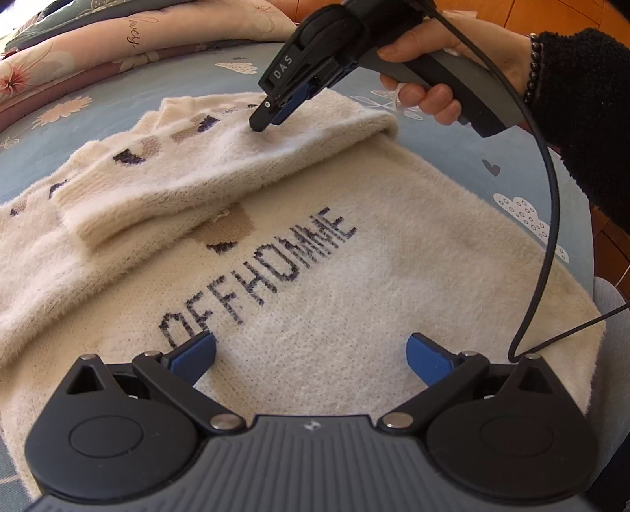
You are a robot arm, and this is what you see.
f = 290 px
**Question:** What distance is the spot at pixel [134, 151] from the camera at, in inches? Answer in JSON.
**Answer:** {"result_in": 8.4}

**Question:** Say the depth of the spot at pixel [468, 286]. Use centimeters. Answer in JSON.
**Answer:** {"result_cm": 19.7}

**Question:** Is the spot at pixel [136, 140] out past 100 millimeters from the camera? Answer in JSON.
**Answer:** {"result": true}

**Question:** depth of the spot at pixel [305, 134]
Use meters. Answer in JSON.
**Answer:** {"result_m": 0.269}

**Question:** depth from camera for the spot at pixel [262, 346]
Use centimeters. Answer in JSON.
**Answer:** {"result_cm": 15.2}

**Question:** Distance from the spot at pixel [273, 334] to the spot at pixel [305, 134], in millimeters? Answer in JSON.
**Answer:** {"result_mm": 202}

